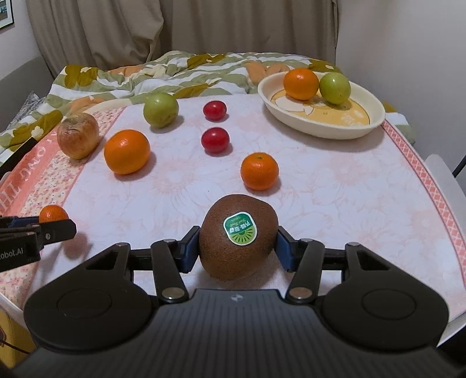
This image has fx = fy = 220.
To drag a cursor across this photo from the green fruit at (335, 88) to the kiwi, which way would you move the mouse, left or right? left
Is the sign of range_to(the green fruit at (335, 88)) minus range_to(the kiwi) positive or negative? positive
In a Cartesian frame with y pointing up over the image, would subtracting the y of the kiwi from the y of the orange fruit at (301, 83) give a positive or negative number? positive
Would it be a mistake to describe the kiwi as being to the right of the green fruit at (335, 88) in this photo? yes
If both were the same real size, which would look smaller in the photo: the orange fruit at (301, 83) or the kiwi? the orange fruit
